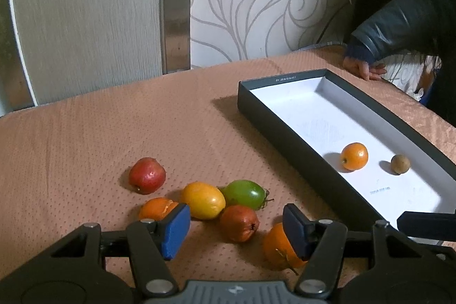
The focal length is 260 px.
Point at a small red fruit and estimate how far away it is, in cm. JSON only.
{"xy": [239, 223], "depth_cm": 19.9}
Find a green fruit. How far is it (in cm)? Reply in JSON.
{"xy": [244, 194], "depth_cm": 22.3}
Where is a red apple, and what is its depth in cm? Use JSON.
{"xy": [146, 175], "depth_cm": 22.7}
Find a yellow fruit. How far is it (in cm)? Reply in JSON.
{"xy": [202, 200], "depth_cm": 21.2}
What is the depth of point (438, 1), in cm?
37.3
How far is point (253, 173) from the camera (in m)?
0.273
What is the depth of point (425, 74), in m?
1.211
